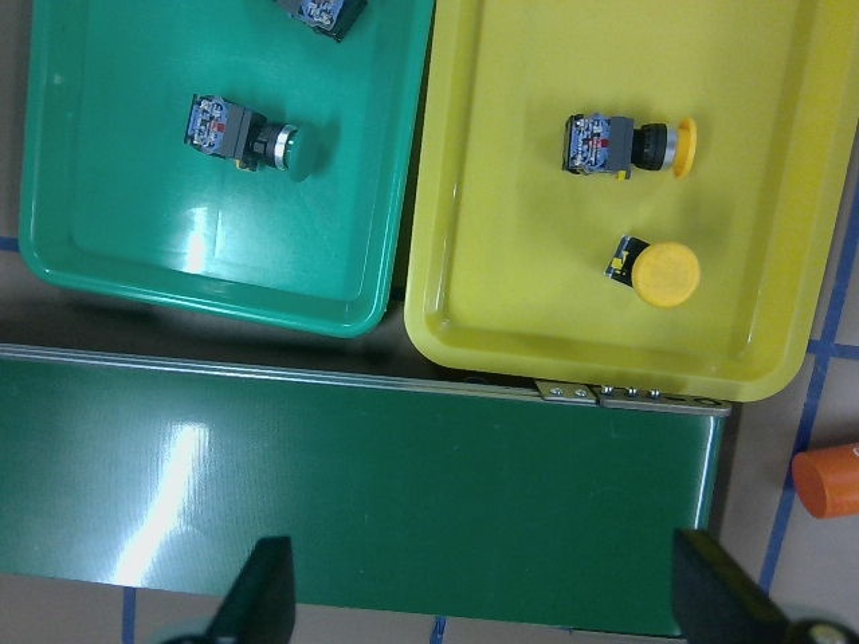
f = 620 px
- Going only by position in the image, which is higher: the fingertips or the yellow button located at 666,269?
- In the image, the yellow button located at 666,269 appears higher than the fingertips.
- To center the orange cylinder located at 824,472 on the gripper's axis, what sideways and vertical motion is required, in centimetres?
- It's 25.3cm right and 6.8cm down in the gripper's frame.
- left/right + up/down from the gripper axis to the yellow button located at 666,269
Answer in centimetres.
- The sideways and vertical offset from the gripper's axis to the yellow button located at 666,269 is 12.1cm right and 7.0cm up.
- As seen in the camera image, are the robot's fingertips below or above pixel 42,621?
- The robot's fingertips appear above pixel 42,621 in the camera image.
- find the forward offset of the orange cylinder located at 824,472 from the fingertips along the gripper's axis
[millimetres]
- 253mm.
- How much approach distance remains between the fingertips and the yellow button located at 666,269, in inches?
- Roughly 7.9in.
